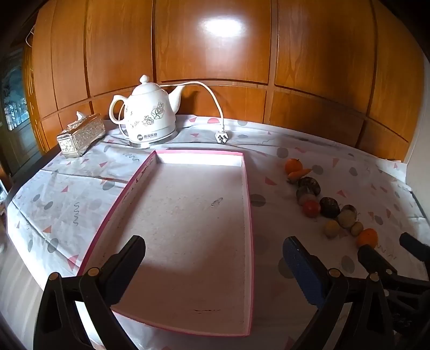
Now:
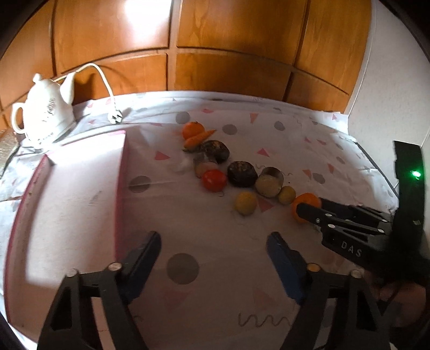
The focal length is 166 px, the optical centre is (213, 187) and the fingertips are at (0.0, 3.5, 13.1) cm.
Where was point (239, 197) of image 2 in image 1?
[328, 224]
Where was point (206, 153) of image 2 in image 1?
[308, 187]
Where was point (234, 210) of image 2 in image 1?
[323, 233]
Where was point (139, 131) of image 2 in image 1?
[249, 156]
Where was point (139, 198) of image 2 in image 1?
[258, 211]
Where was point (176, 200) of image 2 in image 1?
[286, 218]
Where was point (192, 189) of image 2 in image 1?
[295, 212]
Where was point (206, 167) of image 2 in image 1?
[308, 198]
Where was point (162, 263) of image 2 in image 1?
[276, 261]
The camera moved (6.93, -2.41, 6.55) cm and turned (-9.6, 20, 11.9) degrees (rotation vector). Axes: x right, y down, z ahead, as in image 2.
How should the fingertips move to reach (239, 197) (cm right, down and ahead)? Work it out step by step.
Match in image 1: (328, 224)
Lens distortion: too large to triangulate
Depth by eye ≈ 19.0 cm
Right of the camera = (x − centre x) × depth ÷ focal length = (239 − 213) × 19.0 ÷ 166 = 3.0 cm
Down from the camera = (y − centre y) × depth ÷ focal length = (197 − 187) × 19.0 ÷ 166 = 1.1 cm
From the fingertips = (right, down, depth) − fingertips = (3.0, 1.1, 19.0) − (0.0, 3.5, 13.1) = (3.0, -2.4, 5.9) cm
Between the fingers? no
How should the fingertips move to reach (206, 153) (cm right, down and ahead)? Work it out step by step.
Match in image 1: (308, 187)
Lens distortion: too large to triangulate
Depth by eye ≈ 21.9 cm
Right of the camera = (x − centre x) × depth ÷ focal length = (206 − 213) × 21.9 ÷ 166 = -0.9 cm
Down from the camera = (y − centre y) × depth ÷ focal length = (153 − 187) × 21.9 ÷ 166 = -4.5 cm
From the fingertips = (right, down, depth) − fingertips = (-0.9, -4.5, 21.9) − (0.0, 3.5, 13.1) = (-0.9, -8.0, 8.8) cm
Between the fingers? no
